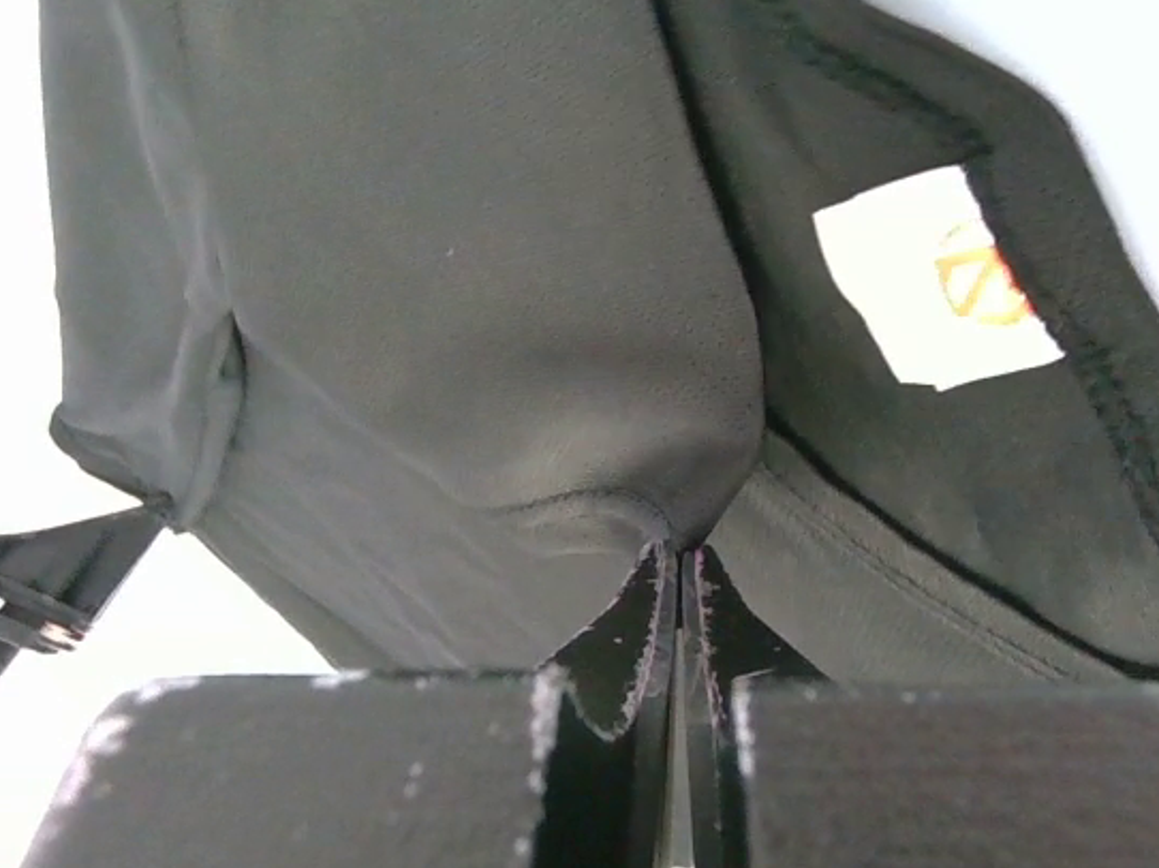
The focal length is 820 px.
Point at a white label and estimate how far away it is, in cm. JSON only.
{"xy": [907, 249], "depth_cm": 11.7}
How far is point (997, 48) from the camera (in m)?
0.100
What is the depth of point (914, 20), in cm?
10.3
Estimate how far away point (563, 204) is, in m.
0.154
